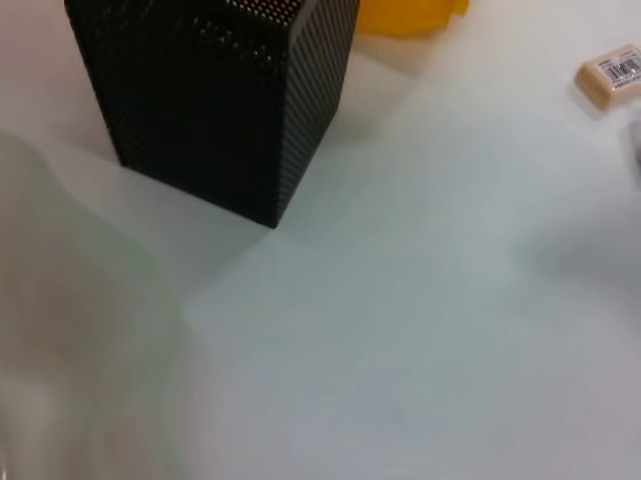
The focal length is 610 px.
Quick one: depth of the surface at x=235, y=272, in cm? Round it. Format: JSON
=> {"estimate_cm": 24}
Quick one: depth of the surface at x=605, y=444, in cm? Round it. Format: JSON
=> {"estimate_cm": 22}
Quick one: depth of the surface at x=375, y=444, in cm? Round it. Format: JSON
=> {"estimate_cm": 22}
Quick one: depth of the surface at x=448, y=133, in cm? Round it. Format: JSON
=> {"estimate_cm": 28}
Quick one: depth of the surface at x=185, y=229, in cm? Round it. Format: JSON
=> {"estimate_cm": 25}
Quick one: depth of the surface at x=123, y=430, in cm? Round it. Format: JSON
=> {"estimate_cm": 21}
